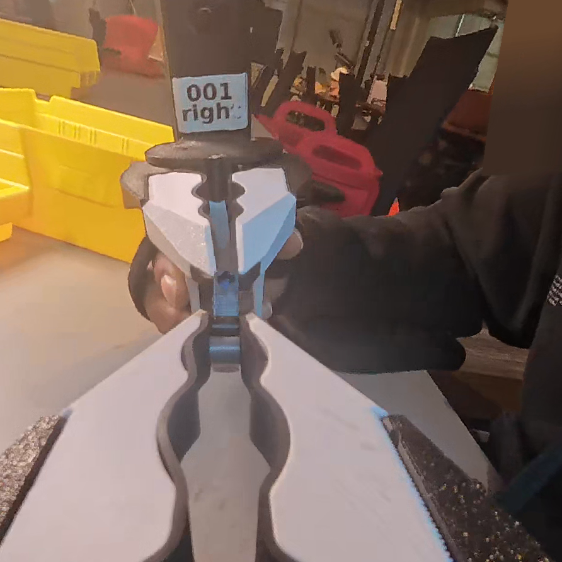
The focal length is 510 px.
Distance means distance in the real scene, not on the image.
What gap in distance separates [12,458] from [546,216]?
39.2cm

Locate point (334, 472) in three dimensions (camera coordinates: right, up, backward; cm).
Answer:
(0.9, -3.2, -8.1)

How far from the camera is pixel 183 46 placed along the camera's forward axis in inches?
10.75

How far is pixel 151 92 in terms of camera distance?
1.323m

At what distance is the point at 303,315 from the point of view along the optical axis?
0.431 metres

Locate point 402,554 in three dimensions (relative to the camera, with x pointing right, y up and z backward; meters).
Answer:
(0.017, -0.039, -0.067)

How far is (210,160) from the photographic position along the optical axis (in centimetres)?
26.0

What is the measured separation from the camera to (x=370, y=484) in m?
0.079

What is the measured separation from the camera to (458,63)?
48.54 inches

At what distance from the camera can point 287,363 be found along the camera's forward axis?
11.2cm

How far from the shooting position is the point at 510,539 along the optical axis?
7.1 cm

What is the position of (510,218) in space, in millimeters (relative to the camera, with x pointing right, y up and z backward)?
(169, 41, -413)

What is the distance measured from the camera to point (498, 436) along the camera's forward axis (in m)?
0.335
